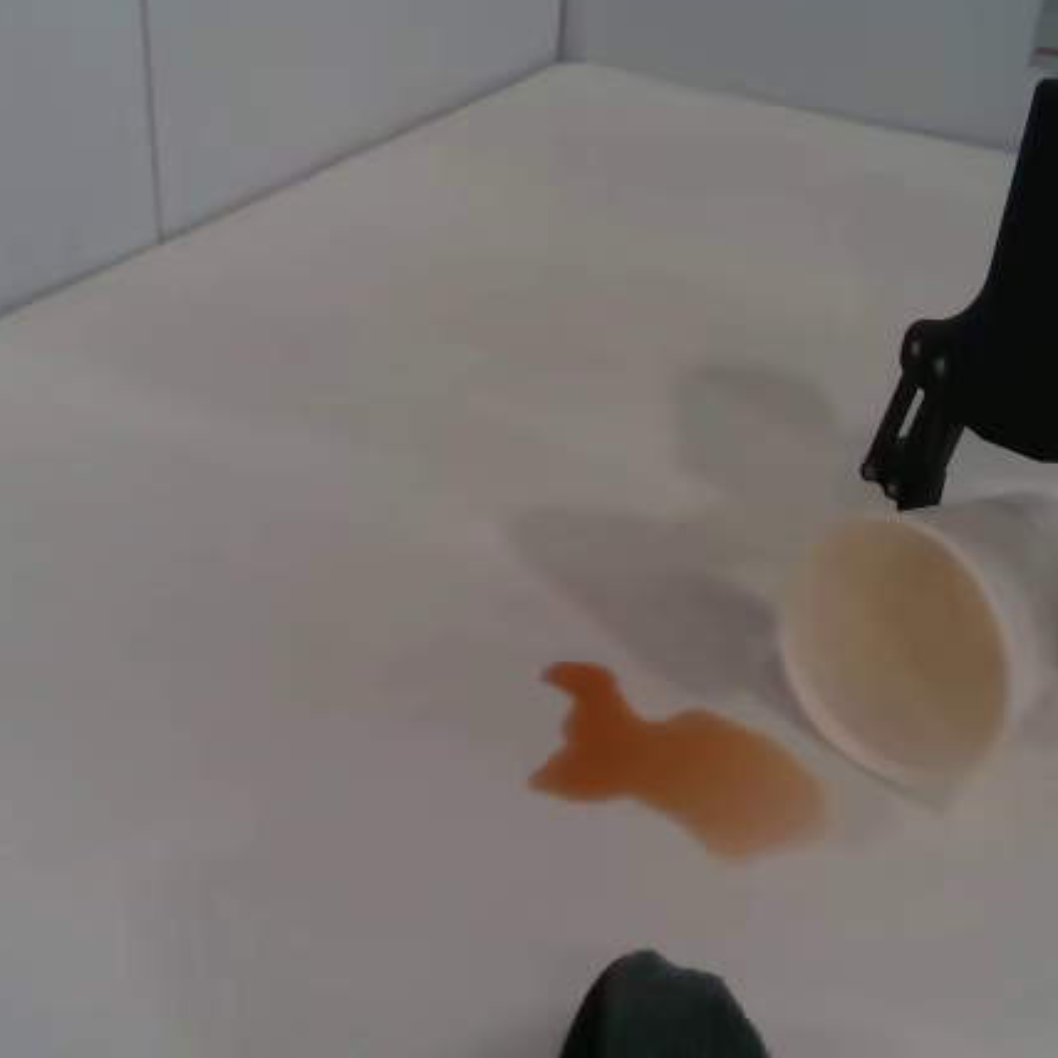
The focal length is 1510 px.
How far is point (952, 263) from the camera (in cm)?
73.1
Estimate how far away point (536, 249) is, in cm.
69.6
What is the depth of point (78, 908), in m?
0.343
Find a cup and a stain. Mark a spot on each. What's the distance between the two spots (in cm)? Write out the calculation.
Cup: pixel (927, 623), depth ≈ 40.8 cm
Stain: pixel (712, 774), depth ≈ 40.1 cm
Gap across the image ≈ 7.1 cm
Depth gap = 40.8 - 40.1 = 0.7 cm
Total distance = sqrt(gap across the image^2 + depth gap^2) = sqrt(7.1^2 + 0.7^2) = 7.1 cm
